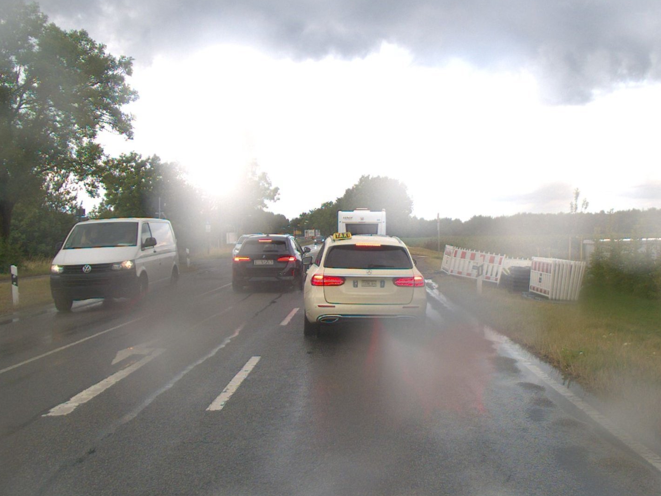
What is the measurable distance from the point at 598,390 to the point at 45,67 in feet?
100

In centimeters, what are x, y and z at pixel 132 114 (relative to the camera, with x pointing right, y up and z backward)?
(-938, 603, -3600)

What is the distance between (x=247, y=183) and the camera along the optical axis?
259 feet

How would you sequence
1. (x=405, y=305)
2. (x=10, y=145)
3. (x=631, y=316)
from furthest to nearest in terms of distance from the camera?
(x=10, y=145) → (x=631, y=316) → (x=405, y=305)

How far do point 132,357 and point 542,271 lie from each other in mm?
14245

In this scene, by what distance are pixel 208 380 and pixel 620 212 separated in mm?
16506

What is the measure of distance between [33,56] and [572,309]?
25.7 m

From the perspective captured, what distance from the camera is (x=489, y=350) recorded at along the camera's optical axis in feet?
32.8

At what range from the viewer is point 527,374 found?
827 cm

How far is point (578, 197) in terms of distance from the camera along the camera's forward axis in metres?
33.7

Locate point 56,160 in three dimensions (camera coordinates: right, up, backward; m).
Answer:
(-14.18, 4.35, -39.65)

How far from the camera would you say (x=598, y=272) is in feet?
74.2

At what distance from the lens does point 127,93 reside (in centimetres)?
3616

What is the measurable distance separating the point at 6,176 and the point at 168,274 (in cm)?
2171

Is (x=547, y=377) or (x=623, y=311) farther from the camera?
(x=623, y=311)

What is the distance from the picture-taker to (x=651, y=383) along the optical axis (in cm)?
688

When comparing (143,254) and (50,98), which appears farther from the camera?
(50,98)

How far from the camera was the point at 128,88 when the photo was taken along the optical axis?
36940 millimetres

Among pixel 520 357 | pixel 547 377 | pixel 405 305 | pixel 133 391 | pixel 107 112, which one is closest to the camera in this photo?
pixel 133 391

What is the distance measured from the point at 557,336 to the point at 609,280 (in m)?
12.8

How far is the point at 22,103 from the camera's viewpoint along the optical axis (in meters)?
36.8

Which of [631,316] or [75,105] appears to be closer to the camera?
[631,316]

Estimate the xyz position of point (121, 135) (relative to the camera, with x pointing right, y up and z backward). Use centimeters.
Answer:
(-1054, 542, -3837)
